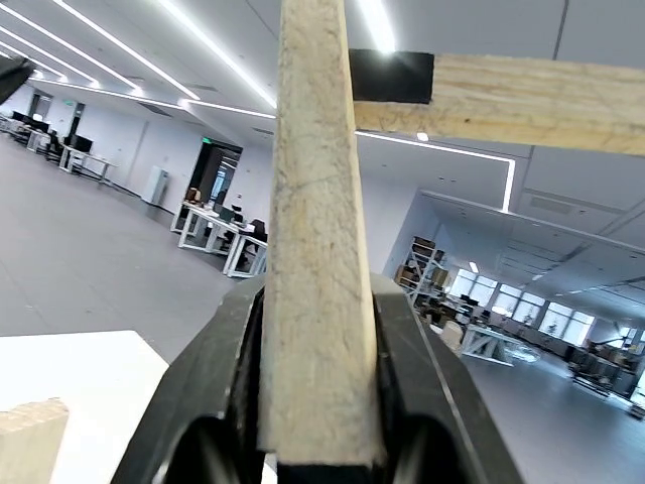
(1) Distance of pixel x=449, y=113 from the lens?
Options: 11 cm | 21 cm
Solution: 11 cm
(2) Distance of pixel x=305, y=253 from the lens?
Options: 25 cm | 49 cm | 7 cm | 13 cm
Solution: 7 cm
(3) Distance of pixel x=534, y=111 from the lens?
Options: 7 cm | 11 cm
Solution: 11 cm
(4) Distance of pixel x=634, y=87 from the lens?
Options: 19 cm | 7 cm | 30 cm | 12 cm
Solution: 12 cm
